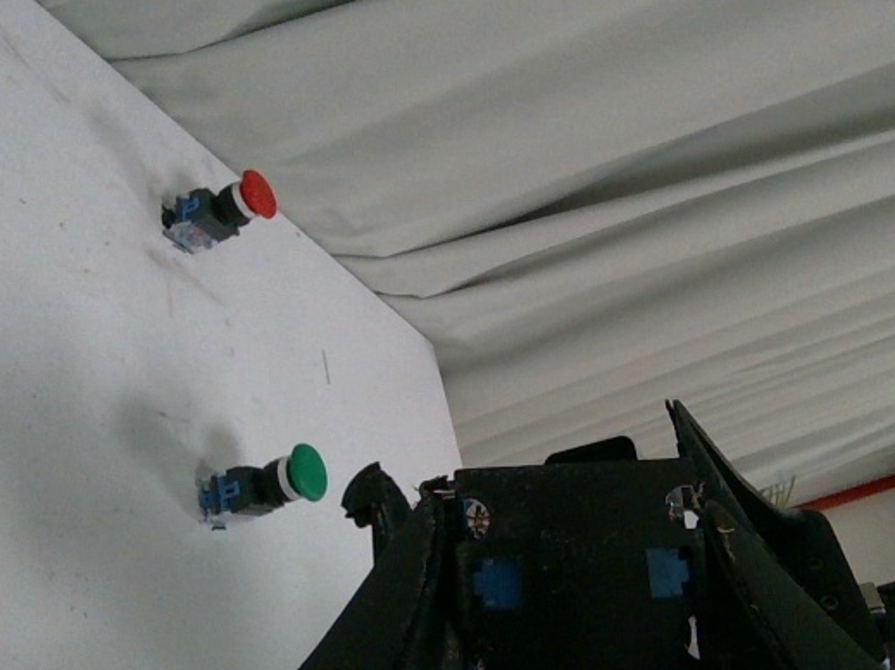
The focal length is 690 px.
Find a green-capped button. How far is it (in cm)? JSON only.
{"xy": [306, 471], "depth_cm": 43.4}
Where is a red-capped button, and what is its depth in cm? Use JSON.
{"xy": [256, 192], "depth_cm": 50.1}
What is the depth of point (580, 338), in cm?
106.8
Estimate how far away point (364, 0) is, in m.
0.471
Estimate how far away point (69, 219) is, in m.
0.410
